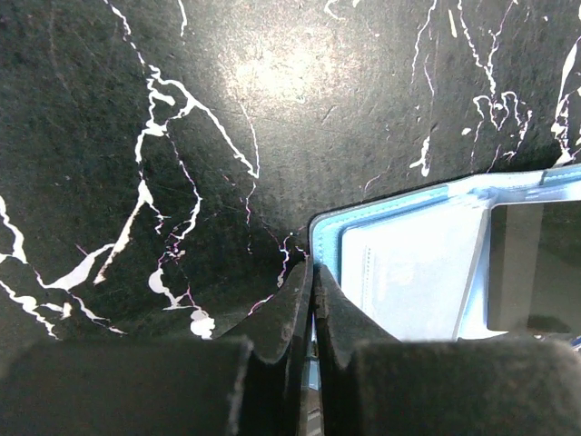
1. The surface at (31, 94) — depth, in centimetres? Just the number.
9.2
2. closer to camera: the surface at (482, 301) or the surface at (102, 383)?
surface at (102, 383)
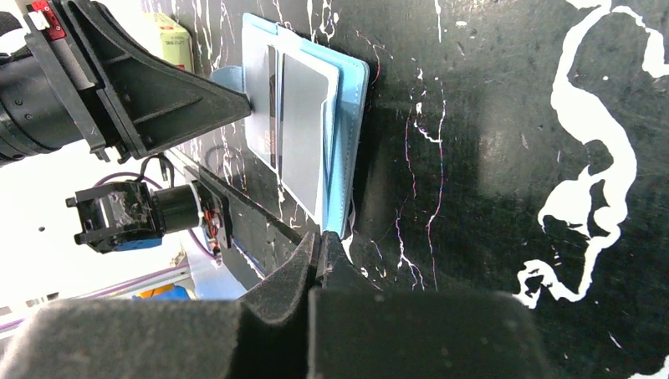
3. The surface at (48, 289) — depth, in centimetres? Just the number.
70.7
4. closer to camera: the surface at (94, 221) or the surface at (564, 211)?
surface at (564, 211)
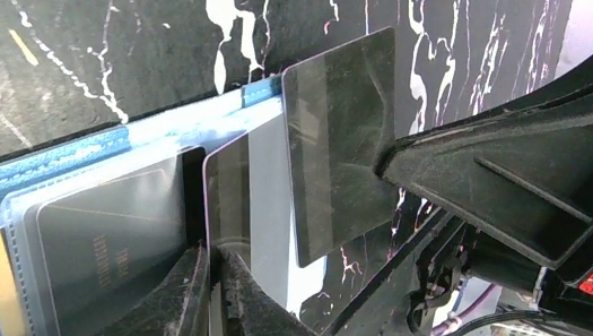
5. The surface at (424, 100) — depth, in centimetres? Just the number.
29.1
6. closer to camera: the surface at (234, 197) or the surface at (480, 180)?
surface at (234, 197)
